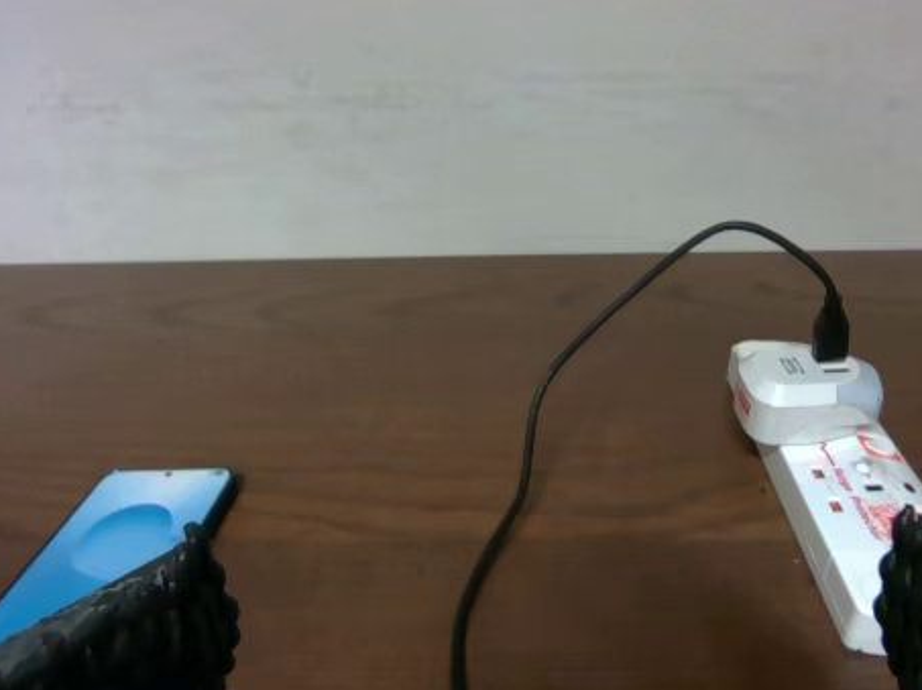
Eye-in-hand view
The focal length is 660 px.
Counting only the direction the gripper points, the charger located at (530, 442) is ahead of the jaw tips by 23 cm.
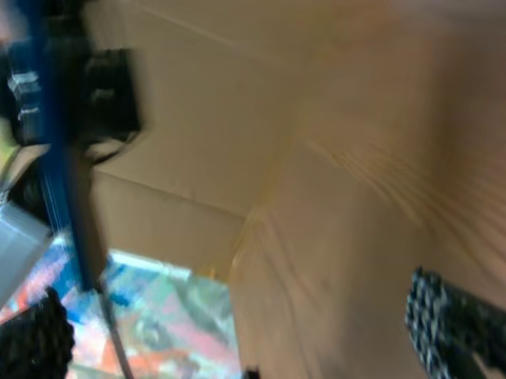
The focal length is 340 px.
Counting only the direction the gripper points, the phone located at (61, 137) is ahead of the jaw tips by 9 cm.
